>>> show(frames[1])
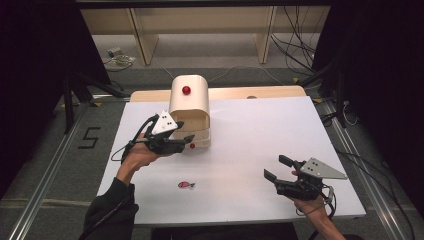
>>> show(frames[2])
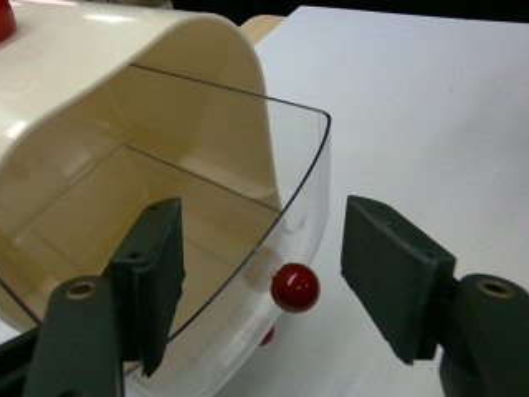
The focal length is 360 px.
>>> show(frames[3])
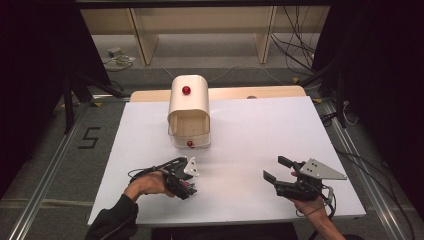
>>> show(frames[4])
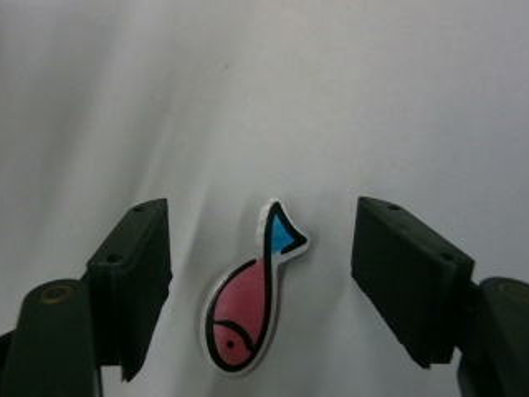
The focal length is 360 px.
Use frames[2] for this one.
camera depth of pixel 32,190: 24 centimetres
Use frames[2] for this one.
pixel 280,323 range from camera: 26 centimetres
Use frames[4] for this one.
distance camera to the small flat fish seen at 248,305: 11 centimetres
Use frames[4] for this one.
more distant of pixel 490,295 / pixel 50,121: Pixel 50,121
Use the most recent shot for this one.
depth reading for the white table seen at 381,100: 12 centimetres
